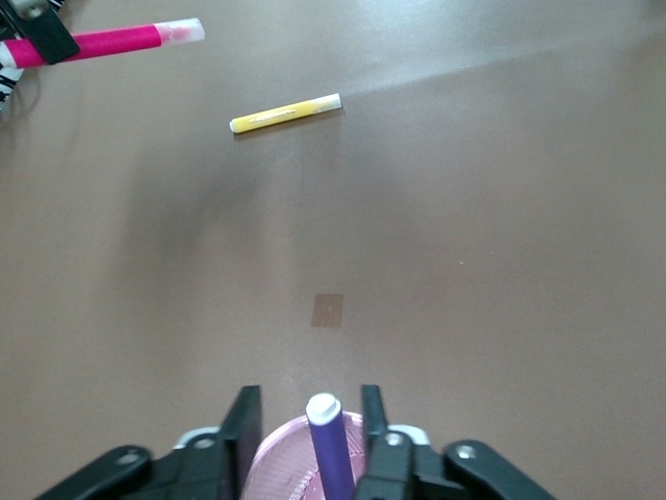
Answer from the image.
Seen from the camera, the spot at pixel 167,264 lies at a depth of 38.5 cm.
Along the camera's viewing axis, the spot at pixel 620,476 is 23.4 cm out.
Measured from the camera, the spot at pixel 272,475 is 19.6 cm away.
Going straight from the spot at pixel 612,68 to the spot at pixel 620,476 covers 41.3 cm.
In this image, the depth of the spot at pixel 607,295 is roughly 29.5 cm.
The camera sees the spot at pixel 612,68 at a depth of 43.7 cm.
Relative to the camera, the spot at pixel 339,31 sits at a depth of 58.2 cm.
